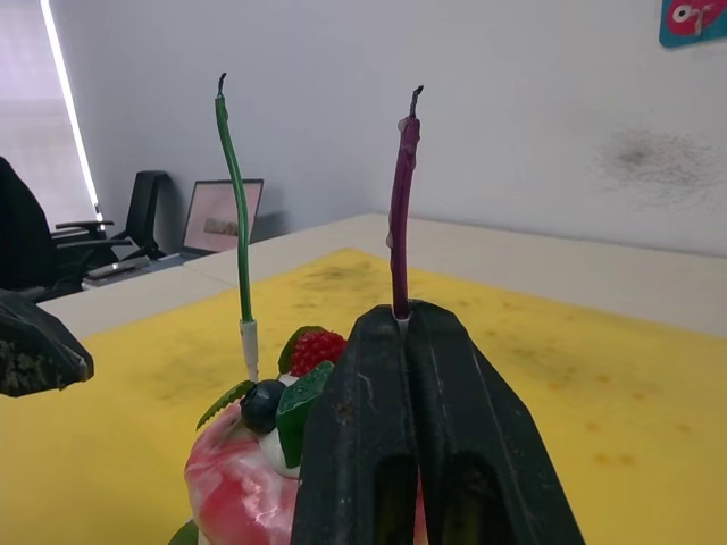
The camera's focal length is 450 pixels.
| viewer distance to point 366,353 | 2.9 inches. |
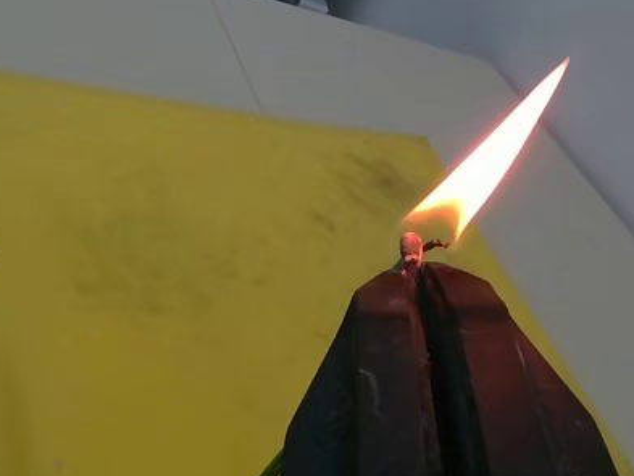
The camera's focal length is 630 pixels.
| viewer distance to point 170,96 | 16.9 inches. |
